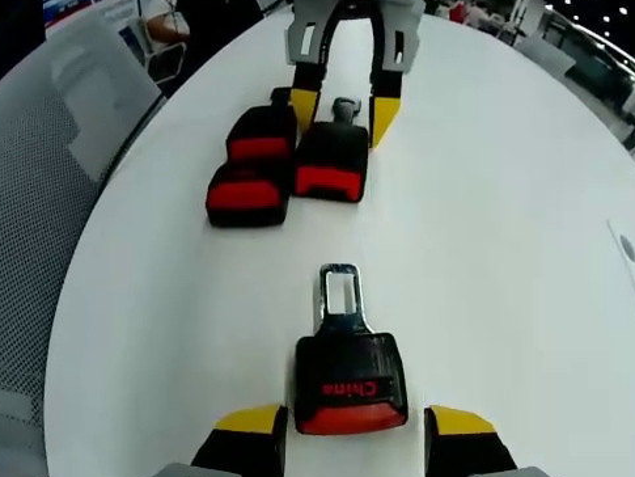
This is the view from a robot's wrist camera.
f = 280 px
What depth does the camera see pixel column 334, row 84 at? 32.2 cm
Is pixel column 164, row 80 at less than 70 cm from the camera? no
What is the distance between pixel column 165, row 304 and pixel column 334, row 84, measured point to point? 31.4 cm
